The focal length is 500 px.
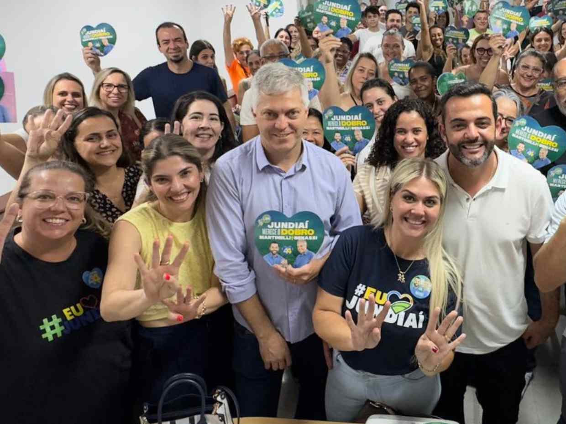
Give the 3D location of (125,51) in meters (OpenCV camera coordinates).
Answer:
(-1.73, -1.77, 5.46)

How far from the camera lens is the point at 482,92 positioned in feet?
5.73

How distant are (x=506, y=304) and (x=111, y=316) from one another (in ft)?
4.46

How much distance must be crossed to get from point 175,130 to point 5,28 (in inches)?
83.5

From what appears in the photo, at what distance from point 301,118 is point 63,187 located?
31.8 inches

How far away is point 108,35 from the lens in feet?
11.0

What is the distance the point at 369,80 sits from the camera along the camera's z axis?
3.03 metres

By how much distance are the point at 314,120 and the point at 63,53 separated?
2607 millimetres

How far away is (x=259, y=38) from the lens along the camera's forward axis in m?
4.44

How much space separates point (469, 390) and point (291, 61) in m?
2.06

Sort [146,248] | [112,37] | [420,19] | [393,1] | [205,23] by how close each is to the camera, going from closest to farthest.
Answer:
[146,248]
[112,37]
[420,19]
[205,23]
[393,1]

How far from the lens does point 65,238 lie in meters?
1.58

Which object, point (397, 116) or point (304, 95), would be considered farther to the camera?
point (397, 116)

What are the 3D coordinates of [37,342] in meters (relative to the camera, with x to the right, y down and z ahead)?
(-0.73, 0.39, 1.48)

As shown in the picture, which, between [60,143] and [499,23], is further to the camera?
[499,23]

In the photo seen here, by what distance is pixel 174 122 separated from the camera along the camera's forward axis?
2.35 meters

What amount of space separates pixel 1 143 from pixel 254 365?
1.53 meters

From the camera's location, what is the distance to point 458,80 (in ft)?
10.1

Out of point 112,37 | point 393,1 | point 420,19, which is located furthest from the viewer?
point 393,1

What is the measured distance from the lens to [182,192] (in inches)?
66.1

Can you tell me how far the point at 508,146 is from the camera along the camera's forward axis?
245cm

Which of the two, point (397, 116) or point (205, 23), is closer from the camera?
point (397, 116)

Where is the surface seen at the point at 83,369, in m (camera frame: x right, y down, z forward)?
(-0.64, 0.50, 1.59)
